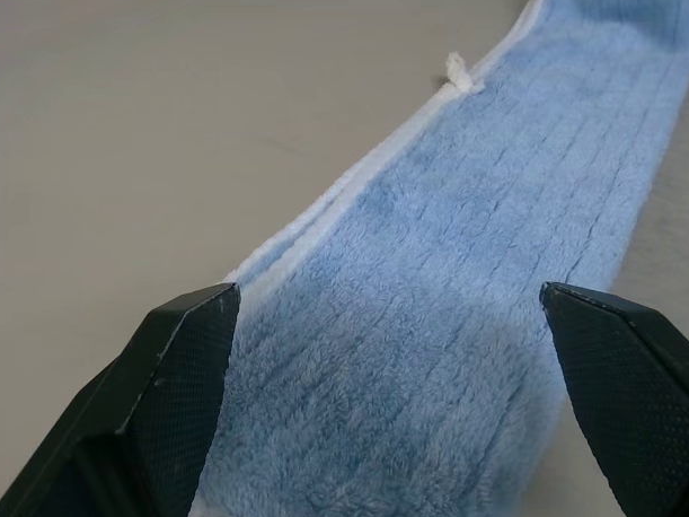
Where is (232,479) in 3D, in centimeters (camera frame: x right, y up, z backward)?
(-2.4, -4.8, -9.6)

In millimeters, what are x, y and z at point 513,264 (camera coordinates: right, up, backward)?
(54, -2, -142)

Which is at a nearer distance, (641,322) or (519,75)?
(641,322)

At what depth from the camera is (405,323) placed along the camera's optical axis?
0.12m

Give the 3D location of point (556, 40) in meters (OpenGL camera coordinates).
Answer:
(0.120, 0.124, -0.248)

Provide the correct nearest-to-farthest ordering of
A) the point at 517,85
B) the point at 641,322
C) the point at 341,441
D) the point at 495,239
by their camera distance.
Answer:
the point at 641,322
the point at 341,441
the point at 495,239
the point at 517,85

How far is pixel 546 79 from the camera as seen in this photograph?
223 mm

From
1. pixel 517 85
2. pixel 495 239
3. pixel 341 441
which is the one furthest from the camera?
pixel 517 85

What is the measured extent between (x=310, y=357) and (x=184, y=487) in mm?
48

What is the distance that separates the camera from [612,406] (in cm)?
7.5

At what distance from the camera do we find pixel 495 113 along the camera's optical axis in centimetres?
20.2

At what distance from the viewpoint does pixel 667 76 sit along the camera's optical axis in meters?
0.23

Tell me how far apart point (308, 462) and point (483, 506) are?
39mm

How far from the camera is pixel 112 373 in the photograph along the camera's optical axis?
6.4 centimetres

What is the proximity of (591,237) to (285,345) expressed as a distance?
0.376 ft

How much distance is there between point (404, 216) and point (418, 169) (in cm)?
2.9

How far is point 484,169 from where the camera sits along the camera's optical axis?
0.566 feet

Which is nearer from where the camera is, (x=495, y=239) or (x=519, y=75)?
(x=495, y=239)

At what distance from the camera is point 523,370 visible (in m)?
0.12

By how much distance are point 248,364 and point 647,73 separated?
250 mm

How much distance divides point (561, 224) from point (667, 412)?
106mm

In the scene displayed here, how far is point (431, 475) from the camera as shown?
3.80 inches

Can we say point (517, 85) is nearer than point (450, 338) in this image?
No
